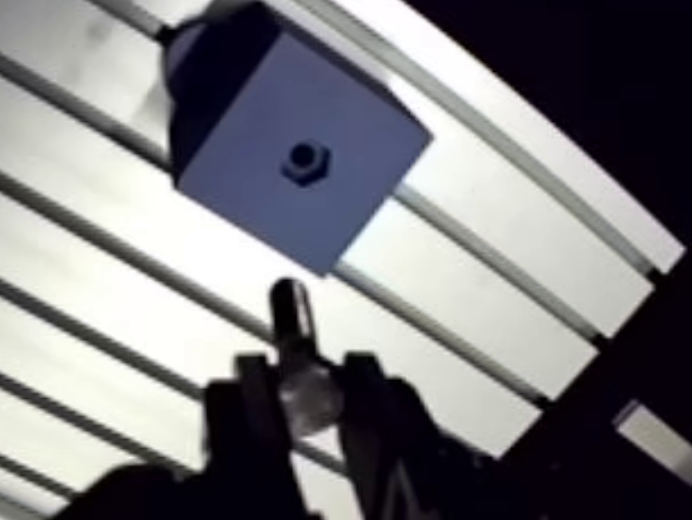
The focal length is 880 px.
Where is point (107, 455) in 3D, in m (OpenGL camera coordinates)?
(-0.131, -0.109, -0.465)

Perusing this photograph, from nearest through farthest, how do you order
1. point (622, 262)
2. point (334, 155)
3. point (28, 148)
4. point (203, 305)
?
point (334, 155), point (28, 148), point (203, 305), point (622, 262)

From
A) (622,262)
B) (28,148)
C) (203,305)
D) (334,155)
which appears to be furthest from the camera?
(622,262)

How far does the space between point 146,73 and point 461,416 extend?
26.4cm

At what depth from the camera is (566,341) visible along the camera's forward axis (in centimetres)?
49.1

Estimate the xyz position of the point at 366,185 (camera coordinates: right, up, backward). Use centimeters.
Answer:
(0.8, 2.9, -34.6)

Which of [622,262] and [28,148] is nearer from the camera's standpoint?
[28,148]

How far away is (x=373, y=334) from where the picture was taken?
463 millimetres

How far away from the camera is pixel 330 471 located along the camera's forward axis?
1.645 feet

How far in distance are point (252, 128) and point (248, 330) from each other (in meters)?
0.153

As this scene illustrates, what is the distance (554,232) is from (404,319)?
9.3 cm

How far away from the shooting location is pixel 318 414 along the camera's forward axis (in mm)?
170

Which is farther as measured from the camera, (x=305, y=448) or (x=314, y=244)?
(x=305, y=448)

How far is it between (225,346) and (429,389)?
120 millimetres

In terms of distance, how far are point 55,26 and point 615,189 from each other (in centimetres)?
29.6

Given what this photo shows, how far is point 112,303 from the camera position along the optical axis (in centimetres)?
42.3

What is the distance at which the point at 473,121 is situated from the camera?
43.0cm

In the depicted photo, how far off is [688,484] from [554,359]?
1769mm

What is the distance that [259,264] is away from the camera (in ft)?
1.410

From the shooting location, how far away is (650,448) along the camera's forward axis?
1.921 m

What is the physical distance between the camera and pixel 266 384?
160 millimetres

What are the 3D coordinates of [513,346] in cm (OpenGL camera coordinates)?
(9.5, -4.7, -48.4)

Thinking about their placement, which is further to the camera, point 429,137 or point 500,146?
point 500,146
